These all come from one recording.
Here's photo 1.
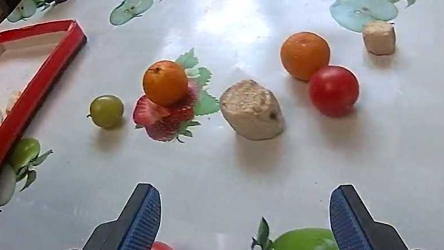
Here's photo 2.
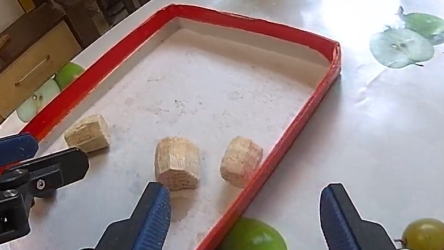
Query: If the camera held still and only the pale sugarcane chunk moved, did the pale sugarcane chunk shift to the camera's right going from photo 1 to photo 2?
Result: no
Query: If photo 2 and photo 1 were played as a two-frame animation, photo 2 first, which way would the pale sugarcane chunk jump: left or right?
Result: right
